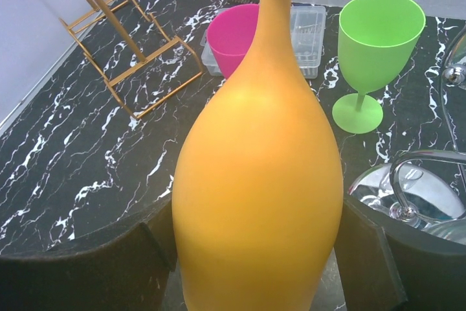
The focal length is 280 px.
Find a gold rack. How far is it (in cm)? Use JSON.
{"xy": [145, 59], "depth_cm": 49.1}
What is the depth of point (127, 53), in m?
0.585
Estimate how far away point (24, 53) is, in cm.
62.7
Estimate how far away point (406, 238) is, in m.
0.074
